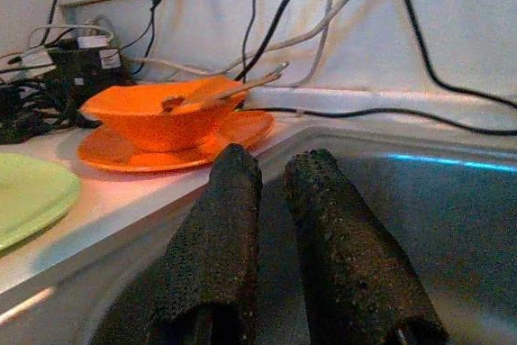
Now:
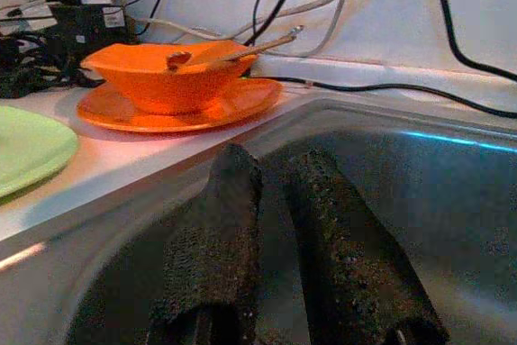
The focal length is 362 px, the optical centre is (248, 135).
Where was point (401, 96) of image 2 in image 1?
[388, 120]
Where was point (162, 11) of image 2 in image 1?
[156, 50]
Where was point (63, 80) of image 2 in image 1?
[64, 123]
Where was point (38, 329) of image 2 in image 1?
out of view
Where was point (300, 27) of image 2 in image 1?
[286, 63]
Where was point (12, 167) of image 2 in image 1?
[19, 214]
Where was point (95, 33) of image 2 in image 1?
[93, 75]
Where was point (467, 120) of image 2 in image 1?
[451, 140]
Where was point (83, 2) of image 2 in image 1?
[80, 46]
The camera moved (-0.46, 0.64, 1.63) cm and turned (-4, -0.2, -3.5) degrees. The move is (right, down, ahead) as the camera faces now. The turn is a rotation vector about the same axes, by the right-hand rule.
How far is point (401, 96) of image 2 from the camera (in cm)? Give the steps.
Match in image 1: (388, 120)
Lens distortion: small
With the camera's turn undone = (388, 120) rotated by (4, 0.2, 3.5) degrees = (392, 103)
Parallax in x = 392 − 401 = -9 px, too small to triangulate
Depth ≈ 42.6 cm
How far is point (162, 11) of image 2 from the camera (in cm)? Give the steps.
Match in image 1: (156, 50)
Lens distortion: small
With the camera's turn undone = (156, 50) rotated by (4, 0.2, 3.5) degrees = (162, 17)
Parallax in y = 17 − 11 = 6 px, too small to triangulate
Depth ≈ 63.8 cm
